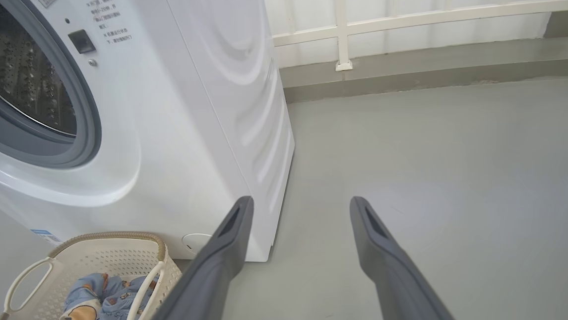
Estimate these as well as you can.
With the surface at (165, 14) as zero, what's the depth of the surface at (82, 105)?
Relative to the camera, the surface at (82, 105) is deeper than the surface at (165, 14) by 6.6cm.
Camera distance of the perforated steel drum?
From where the picture was taken, the perforated steel drum is about 42.9cm away.
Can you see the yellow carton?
nope
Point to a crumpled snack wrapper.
There isn't a crumpled snack wrapper in this view.
